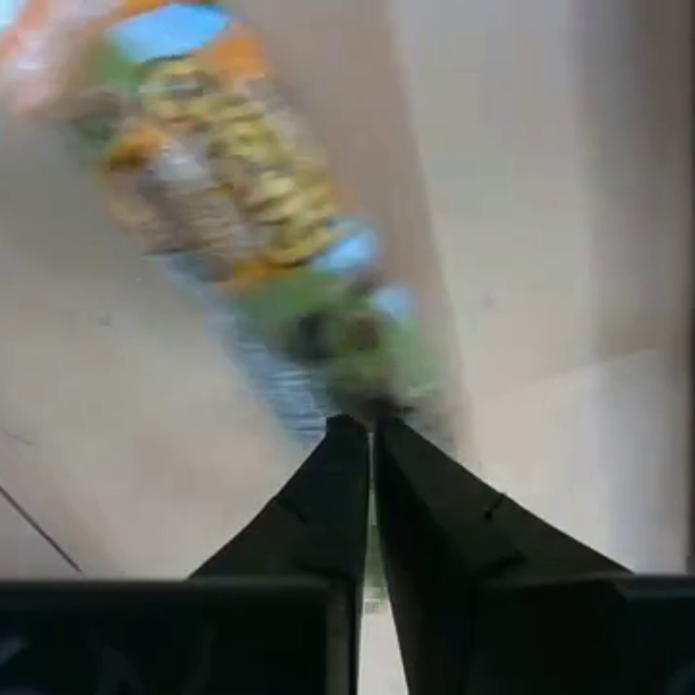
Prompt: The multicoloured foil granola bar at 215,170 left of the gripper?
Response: yes

